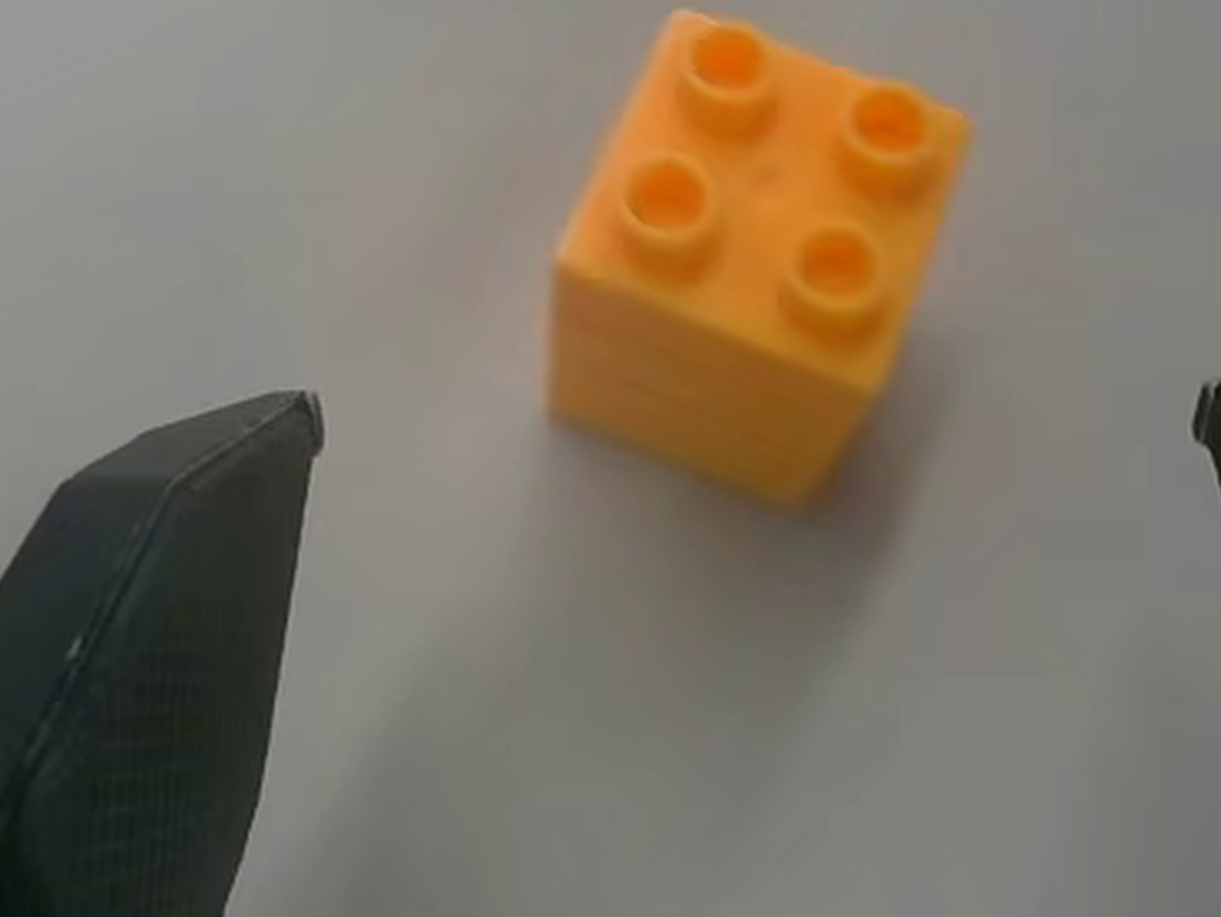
The yellow-orange brick seen at (746,246) has a width of 29 mm.
The estimate for the length of the yellow-orange brick seen at (746,246) is 43 mm.
